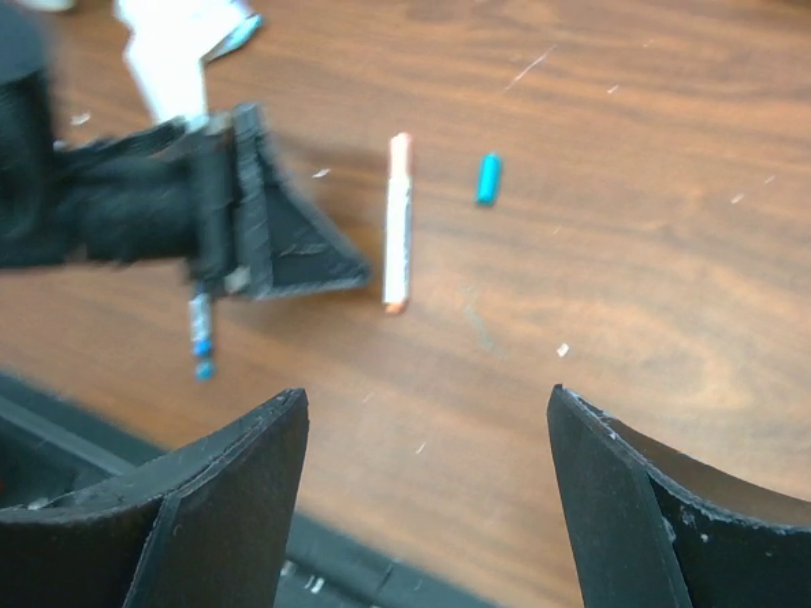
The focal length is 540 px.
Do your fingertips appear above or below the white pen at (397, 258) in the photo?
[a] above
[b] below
b
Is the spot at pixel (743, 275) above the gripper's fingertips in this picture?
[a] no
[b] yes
b
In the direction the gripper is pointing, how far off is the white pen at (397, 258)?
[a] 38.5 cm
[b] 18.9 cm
b
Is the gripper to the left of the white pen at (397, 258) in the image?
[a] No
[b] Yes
a
